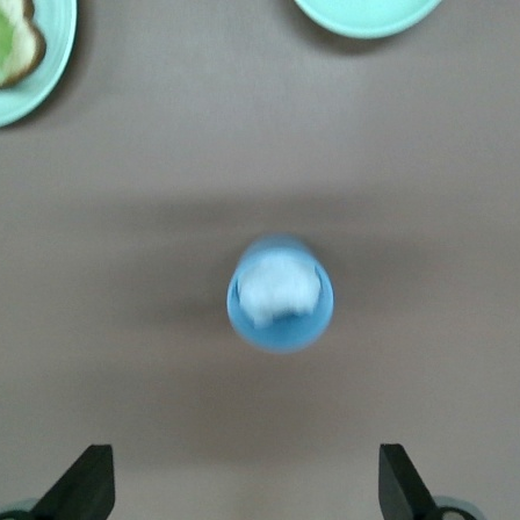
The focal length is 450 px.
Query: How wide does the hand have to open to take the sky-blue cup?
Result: 9.6 cm
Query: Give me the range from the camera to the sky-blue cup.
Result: 37.8 cm
